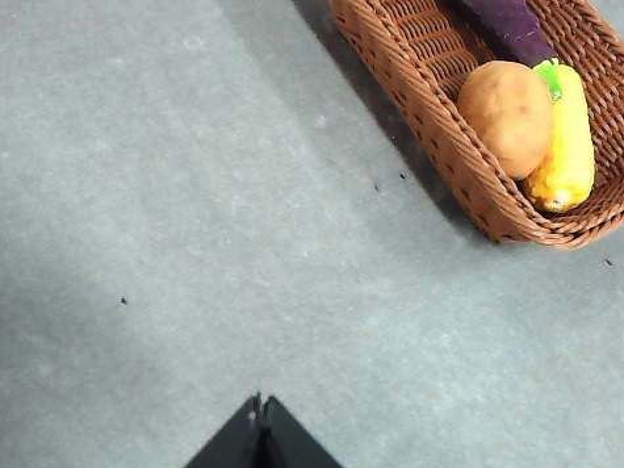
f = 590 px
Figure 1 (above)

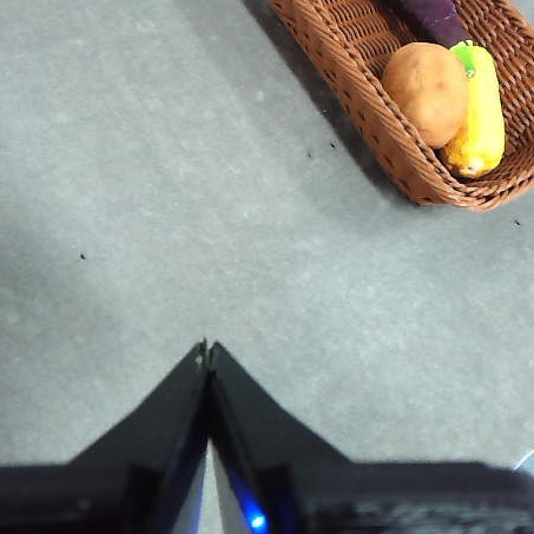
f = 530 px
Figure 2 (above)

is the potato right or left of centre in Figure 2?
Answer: Right
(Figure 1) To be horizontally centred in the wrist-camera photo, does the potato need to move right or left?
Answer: Left
